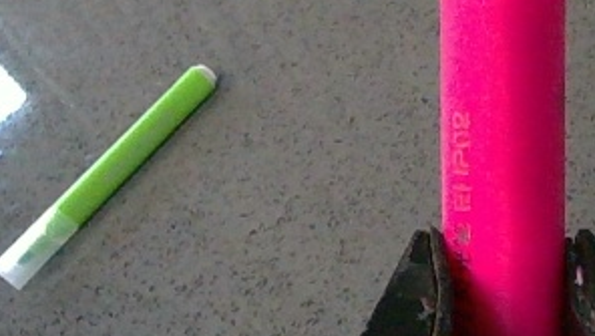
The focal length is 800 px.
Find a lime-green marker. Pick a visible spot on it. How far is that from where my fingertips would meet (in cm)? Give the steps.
Where the fingertips would meet: pixel (478, 258), depth ≈ 10.0 cm
Lime-green marker: pixel (121, 159), depth ≈ 36.9 cm
Ahead = object depth - fingertip depth = 36.9 - 10.0 = 26.9 cm
Right of the fingertips ≈ -14.3 cm
Down from the fingertips ≈ 1.5 cm
Total distance = sqrt(ahead^2 + right^2 + down^2) = sqrt(26.9^2 + (-14.3)^2 + 1.5^2) = 30.5 cm
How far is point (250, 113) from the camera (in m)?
0.383
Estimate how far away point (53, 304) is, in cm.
33.7
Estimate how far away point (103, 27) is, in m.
0.474
